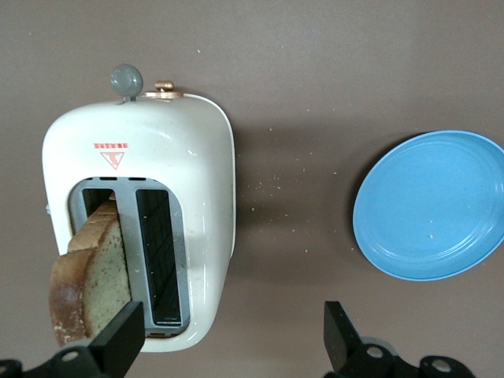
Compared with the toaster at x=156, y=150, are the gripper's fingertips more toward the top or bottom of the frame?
Bottom.
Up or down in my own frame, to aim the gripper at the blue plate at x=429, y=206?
Up.
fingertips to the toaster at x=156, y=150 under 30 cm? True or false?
True.
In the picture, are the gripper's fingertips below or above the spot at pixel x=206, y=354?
Above.
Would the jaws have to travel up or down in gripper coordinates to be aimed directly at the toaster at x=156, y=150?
Up.
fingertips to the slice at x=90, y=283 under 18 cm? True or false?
True.
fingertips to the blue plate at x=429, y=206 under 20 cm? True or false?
False.
